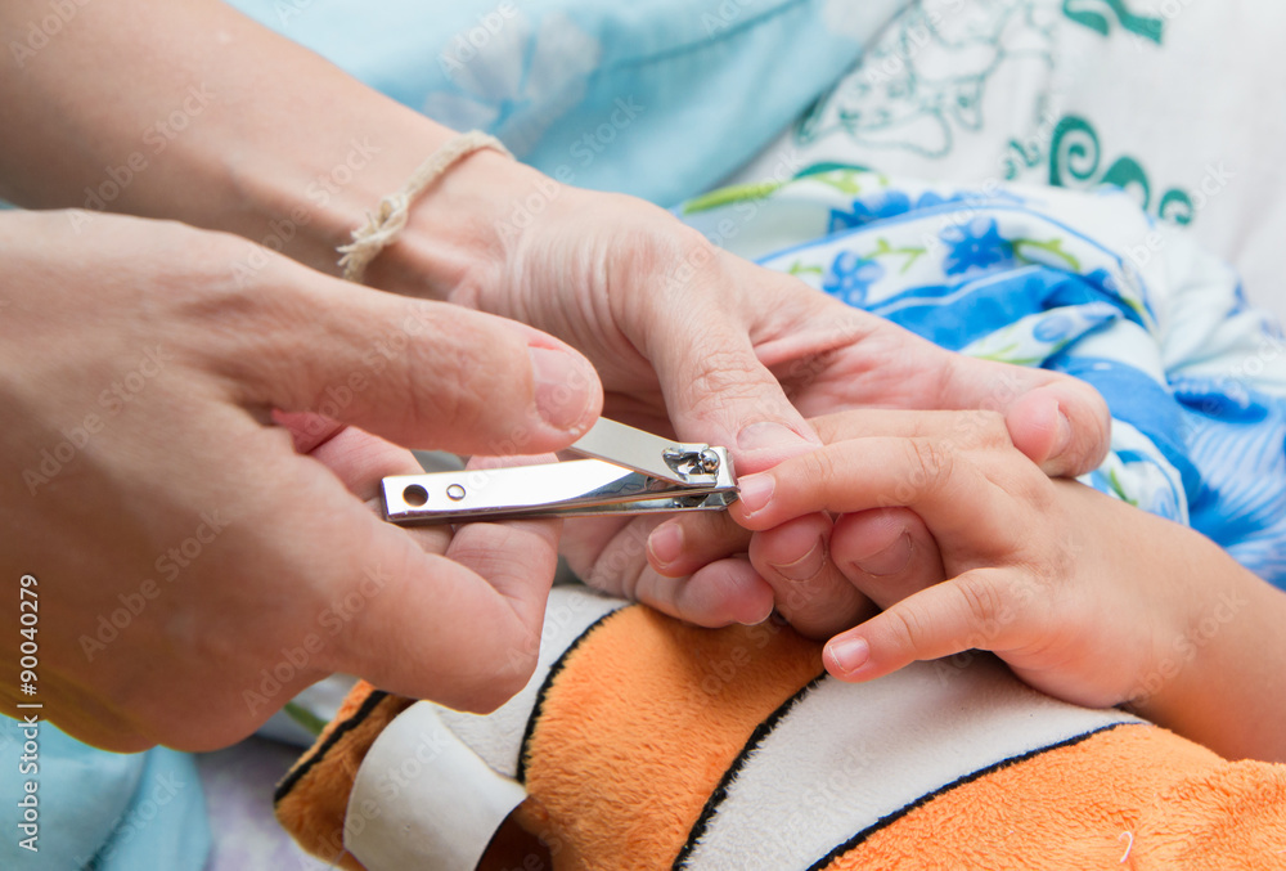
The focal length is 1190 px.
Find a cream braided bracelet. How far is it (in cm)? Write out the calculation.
Position in the image: (404, 200)
Endpoints: (341, 266), (480, 130)
Apparent size = √((480 − 341)² + (266 − 130)²) = 194 px
Real size ≈ 4.2 cm
Depth = focal length × real size / apparent size = 1190 × 4.2 / 194 = 25.8 cm
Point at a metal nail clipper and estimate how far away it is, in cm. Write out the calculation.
Position in the image: (574, 483)
Endpoints: (386, 501), (731, 467)
Apparent size = √((731 − 386)² + (501 − 467)²) = 347 px
Real size ≈ 5.7 cm
Depth = focal length × real size / apparent size = 1190 × 5.7 / 347 = 19.5 cm
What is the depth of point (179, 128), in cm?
25.2
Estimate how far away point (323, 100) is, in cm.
25.9
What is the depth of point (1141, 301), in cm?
27.0
